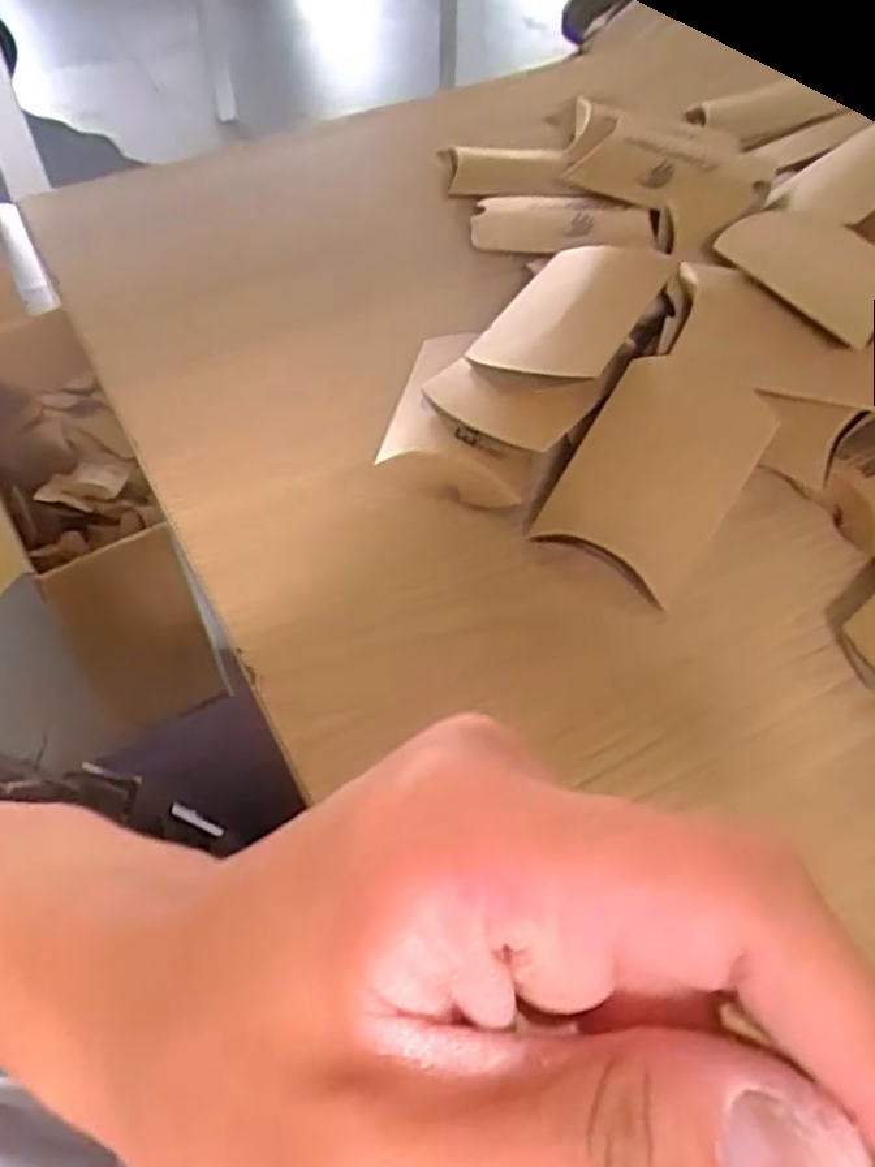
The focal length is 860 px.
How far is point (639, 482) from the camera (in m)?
0.306
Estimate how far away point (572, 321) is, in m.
0.339
